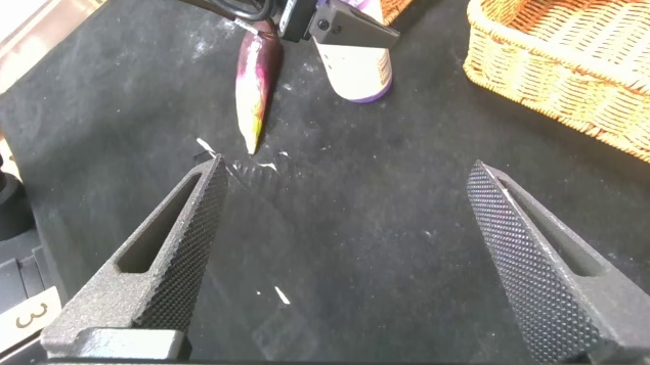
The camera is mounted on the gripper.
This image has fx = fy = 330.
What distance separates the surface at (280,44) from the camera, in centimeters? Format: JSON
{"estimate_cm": 43.1}
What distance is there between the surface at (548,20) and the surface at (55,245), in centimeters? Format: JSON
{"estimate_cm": 60.1}
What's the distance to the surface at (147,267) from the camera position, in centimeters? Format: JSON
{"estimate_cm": 9.2}
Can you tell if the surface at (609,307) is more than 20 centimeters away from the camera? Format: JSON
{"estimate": false}
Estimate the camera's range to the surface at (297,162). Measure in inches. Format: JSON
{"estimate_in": 13.6}
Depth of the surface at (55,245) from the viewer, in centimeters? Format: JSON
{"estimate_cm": 40.7}
